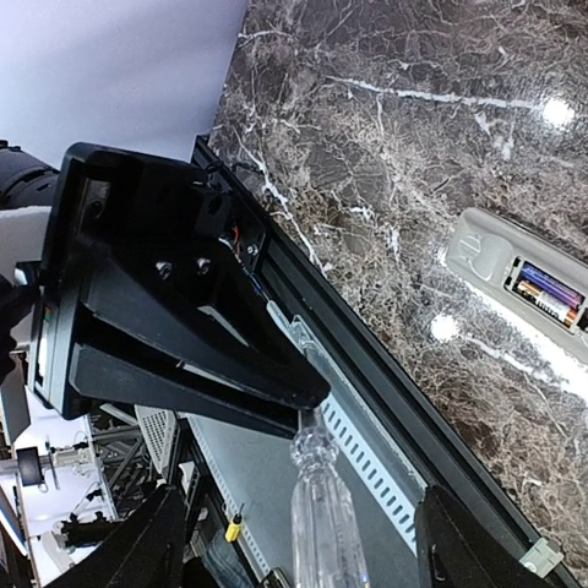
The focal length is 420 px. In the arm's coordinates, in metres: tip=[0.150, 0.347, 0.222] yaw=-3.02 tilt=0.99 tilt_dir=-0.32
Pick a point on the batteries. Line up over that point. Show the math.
Batteries: pixel (551, 295)
Spot straight below the gripper: (315, 503)
Error right in the image ≈ -0.018 m (measured in the arm's xy plane; from this camera angle, the point appears right of the landing spot)
Error up in the image ≈ 0.041 m
Image right, in the arm's axes = (cos(yaw), sin(yaw)) = (cos(-3.02), sin(-3.02)) = (-0.993, -0.121)
Image up, in the arm's axes = (-sin(yaw), cos(yaw)) = (0.121, -0.993)
Move = error right × image right + error up × image up = -0.018 × (-0.993, -0.121) + 0.041 × (0.121, -0.993) = (0.023, -0.039) m
Goal = tip + move = (0.150, 0.347) + (0.023, -0.039) = (0.173, 0.308) m
Length of the move = √(0.023² + (-0.039)²) = 0.045 m
Lined up already (within 0.02 m)? 0.045 ≥ 0.02, so no
